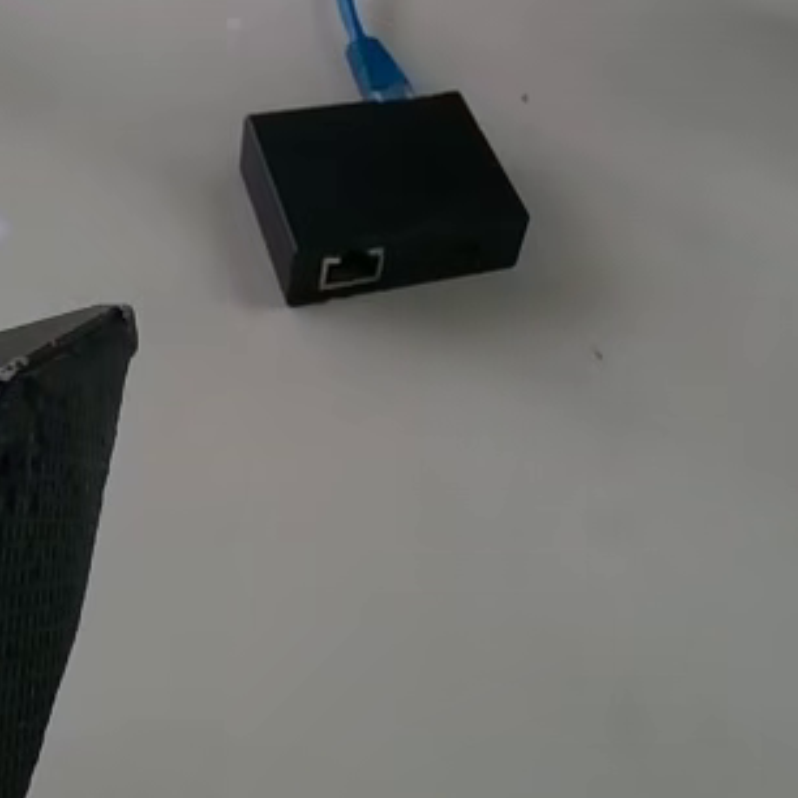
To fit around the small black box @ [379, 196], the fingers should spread 53 mm.
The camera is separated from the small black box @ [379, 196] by 215 mm.
